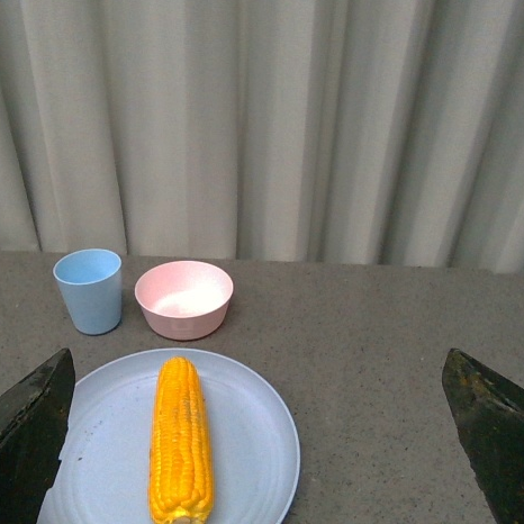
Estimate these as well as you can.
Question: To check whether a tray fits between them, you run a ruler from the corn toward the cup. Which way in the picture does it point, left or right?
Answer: left

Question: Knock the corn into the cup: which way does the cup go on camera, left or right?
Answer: left

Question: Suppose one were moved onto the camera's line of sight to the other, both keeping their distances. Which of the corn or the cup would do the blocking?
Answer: the corn

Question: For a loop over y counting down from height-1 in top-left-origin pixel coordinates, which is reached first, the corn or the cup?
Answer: the corn

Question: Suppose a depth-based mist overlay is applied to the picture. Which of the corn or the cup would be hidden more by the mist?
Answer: the cup

